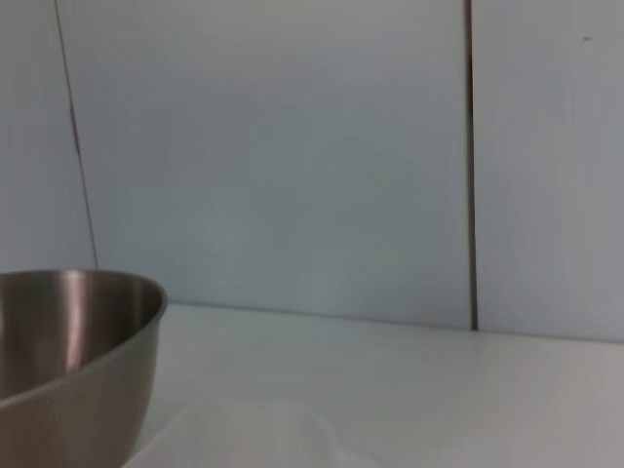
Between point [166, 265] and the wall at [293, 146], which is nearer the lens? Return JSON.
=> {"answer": "wall at [293, 146]"}
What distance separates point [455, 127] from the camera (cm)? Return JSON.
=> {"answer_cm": 44}
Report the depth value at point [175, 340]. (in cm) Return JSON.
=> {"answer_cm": 50}
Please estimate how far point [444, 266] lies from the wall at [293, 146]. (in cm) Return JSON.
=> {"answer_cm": 16}
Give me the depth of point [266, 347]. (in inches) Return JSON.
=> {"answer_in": 19}
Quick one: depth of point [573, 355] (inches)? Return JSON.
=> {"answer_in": 17}
